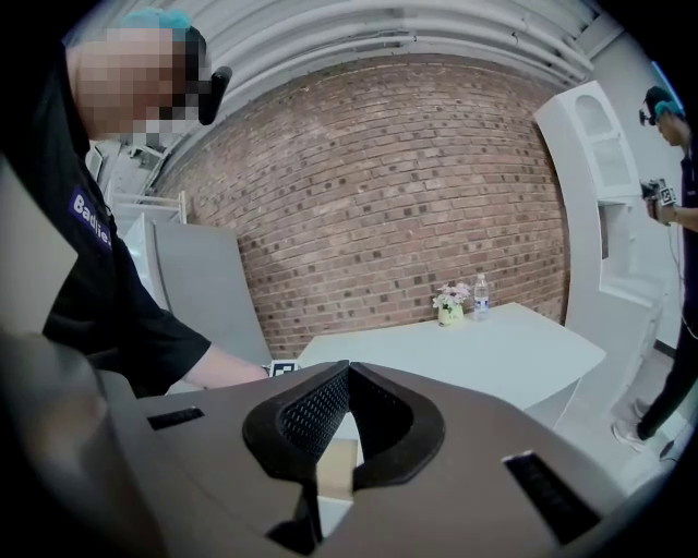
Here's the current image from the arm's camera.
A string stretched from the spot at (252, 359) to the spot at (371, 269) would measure 83.7 centimetres.
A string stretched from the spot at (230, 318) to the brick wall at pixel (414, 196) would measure 112.0 centimetres.
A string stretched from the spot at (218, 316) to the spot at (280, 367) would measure 57.5 centimetres.
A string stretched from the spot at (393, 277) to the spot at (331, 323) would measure 43.1 centimetres.
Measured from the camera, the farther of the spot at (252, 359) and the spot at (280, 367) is the spot at (252, 359).
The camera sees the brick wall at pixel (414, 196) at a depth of 74.3 centimetres.
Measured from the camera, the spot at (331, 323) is 92.1 centimetres away.
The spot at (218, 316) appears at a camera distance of 65.6 centimetres.
